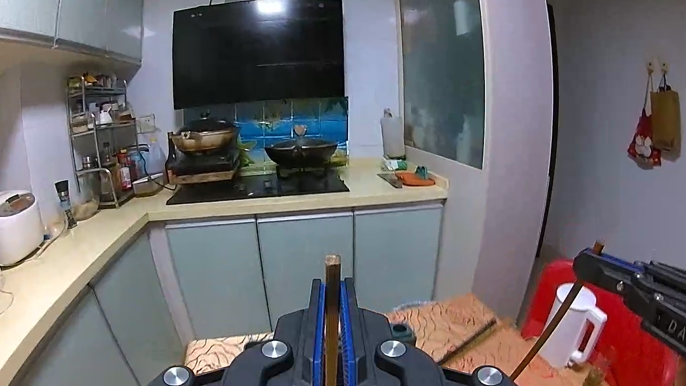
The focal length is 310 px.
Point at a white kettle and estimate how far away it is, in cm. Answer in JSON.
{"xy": [573, 325], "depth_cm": 60.3}
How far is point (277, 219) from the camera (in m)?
1.13
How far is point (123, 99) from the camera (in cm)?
128.4
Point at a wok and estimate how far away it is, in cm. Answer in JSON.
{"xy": [301, 153], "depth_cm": 121.0}
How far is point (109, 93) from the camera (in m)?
1.13
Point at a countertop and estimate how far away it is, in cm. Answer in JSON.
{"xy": [75, 251], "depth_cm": 70.4}
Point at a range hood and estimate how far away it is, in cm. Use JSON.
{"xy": [257, 51], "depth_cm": 130.6}
